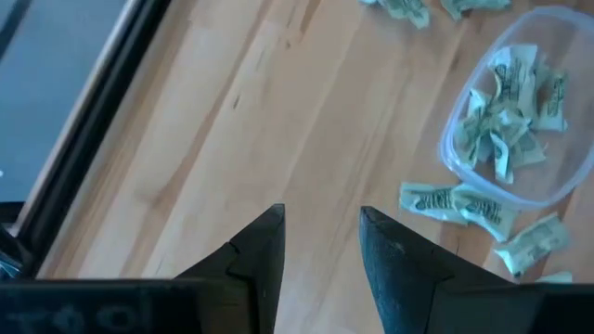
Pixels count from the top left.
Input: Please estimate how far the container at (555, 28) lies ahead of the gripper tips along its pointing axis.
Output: about 19.5 cm
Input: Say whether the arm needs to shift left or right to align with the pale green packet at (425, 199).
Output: right
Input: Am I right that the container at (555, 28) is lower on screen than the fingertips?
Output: no
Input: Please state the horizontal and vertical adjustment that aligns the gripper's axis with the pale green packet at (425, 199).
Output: right 9.6 cm, down 5.4 cm
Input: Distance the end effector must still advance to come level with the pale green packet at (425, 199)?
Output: about 13.3 cm
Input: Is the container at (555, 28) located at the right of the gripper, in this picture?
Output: yes
